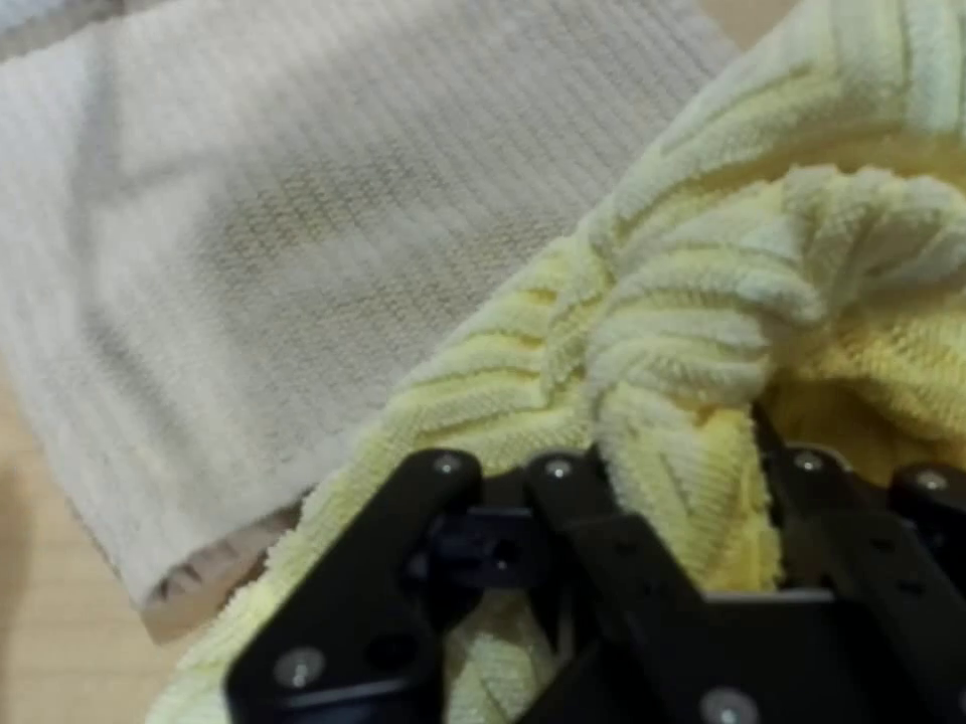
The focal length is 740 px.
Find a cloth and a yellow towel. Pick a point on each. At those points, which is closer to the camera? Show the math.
Cloth: pixel (254, 182), depth ≈ 20.6 cm
Yellow towel: pixel (884, 249), depth ≈ 13.3 cm
Compare the depths: 13.3 < 20.6
Answer: yellow towel
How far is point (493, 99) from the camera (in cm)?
21.6
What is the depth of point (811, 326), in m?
0.136
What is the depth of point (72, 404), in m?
0.187
